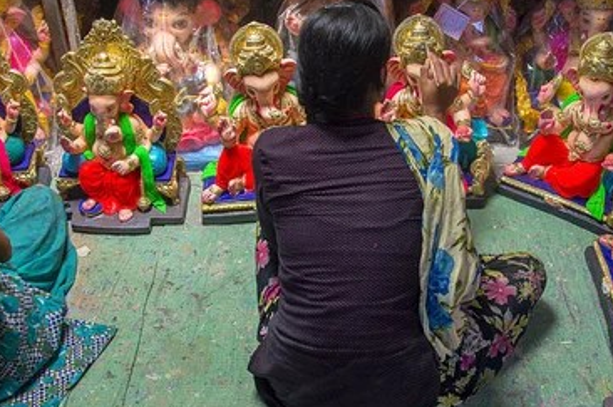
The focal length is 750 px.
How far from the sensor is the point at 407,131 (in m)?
2.07

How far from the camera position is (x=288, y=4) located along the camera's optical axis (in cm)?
380

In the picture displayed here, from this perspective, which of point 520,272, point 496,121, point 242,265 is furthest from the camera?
point 496,121

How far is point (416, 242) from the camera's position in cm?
200

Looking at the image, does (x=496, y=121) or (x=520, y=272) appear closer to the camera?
(x=520, y=272)

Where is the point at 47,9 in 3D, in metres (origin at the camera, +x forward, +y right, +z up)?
(3.75, -1.27, 0.96)

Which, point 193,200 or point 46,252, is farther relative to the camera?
point 193,200

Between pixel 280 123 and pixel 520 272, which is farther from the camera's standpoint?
pixel 280 123

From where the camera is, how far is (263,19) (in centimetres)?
419

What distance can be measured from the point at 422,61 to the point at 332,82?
122 centimetres

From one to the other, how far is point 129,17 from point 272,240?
1961mm

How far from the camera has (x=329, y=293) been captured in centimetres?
204

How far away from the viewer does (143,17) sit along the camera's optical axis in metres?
3.79

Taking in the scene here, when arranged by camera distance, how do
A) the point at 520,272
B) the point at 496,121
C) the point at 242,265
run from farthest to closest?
the point at 496,121 > the point at 242,265 > the point at 520,272

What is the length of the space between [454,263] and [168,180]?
1685mm

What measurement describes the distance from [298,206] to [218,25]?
2.11 metres

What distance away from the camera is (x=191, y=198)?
356 centimetres

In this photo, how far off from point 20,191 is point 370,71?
75.4 inches

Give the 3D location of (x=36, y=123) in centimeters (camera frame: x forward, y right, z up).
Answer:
(343, -121, 36)

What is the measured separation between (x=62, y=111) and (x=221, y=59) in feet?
3.04

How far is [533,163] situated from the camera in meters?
3.50

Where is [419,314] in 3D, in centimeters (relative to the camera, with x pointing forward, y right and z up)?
(213, 32, -32)

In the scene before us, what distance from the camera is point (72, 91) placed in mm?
3257
